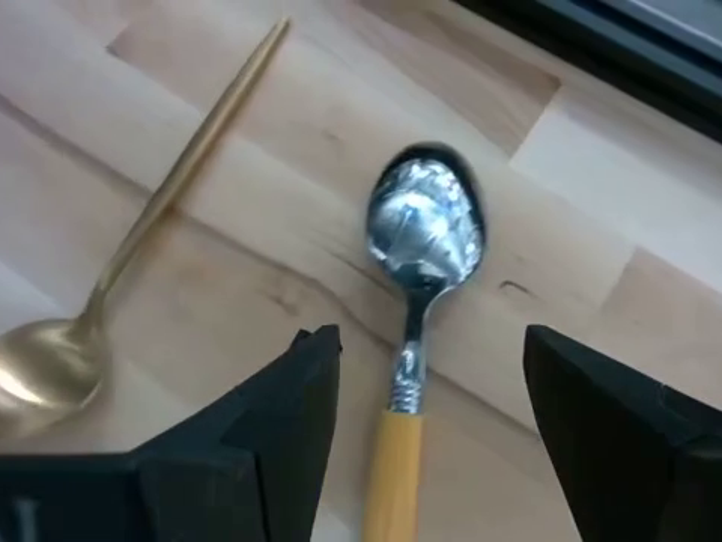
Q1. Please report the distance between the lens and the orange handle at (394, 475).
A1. 14.8 cm

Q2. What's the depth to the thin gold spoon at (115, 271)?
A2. 18.1 cm

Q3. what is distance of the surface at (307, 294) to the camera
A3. 17.2 cm

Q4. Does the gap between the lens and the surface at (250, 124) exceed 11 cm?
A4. yes

